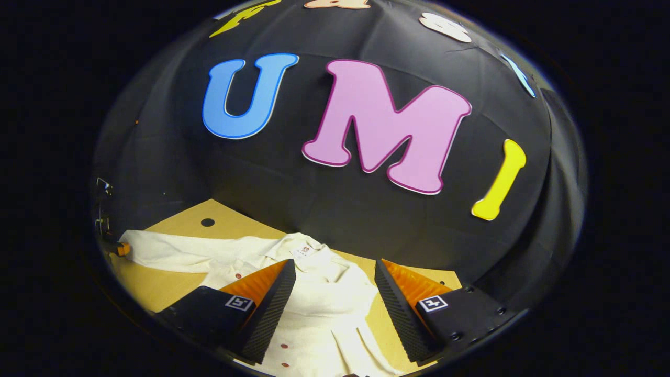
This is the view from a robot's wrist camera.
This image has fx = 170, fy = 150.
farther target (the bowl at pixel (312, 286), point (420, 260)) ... bowl not visible
